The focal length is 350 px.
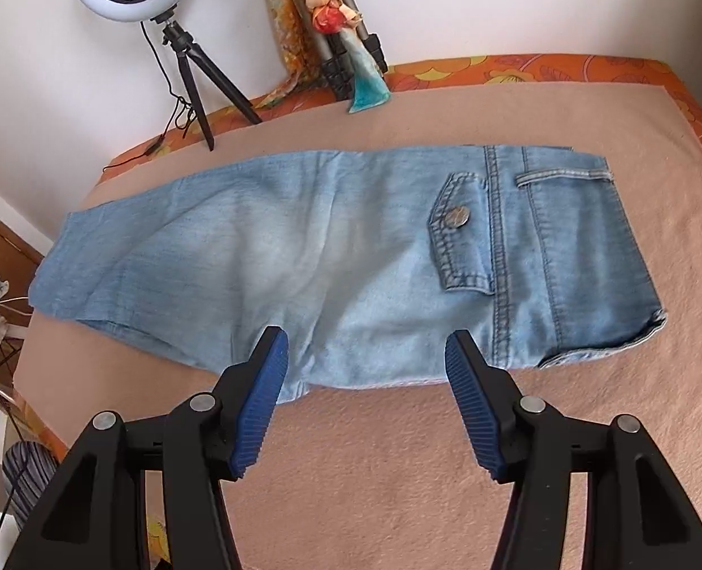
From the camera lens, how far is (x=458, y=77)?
1.259 ft

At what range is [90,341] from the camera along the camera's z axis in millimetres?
387

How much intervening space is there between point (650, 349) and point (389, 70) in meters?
0.469

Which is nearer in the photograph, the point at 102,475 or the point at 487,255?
the point at 102,475

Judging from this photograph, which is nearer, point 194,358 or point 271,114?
point 194,358

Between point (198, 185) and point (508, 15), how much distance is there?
0.486 m

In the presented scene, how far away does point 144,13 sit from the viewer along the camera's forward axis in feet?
0.953

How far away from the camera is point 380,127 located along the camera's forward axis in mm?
373

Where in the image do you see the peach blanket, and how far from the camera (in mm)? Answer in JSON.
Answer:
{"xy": [418, 484], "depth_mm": 199}

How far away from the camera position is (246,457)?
0.074 m

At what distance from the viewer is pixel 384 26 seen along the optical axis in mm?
386

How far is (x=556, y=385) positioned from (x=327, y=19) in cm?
40.7

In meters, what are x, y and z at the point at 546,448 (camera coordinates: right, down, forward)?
(0.041, 0.036, 0.061)

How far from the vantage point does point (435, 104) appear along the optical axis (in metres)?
0.367

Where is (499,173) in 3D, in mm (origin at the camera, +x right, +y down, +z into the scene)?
(125, -92, 265)

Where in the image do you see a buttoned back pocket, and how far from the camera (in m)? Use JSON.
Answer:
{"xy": [461, 236], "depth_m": 0.245}

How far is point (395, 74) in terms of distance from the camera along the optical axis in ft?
1.391

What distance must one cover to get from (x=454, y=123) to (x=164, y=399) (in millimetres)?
414

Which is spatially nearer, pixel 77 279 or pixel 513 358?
pixel 513 358

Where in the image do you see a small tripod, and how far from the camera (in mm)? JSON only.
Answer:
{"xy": [182, 43], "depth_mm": 355}
